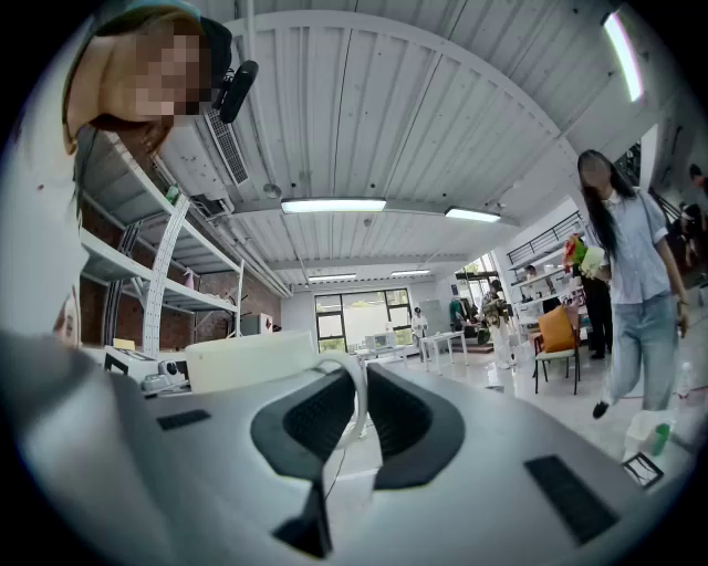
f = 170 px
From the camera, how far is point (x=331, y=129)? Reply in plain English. About 1.31 meters from the camera.
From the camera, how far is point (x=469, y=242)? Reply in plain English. About 3.97 meters from the camera.
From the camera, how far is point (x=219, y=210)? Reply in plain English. About 1.61 meters from the camera.
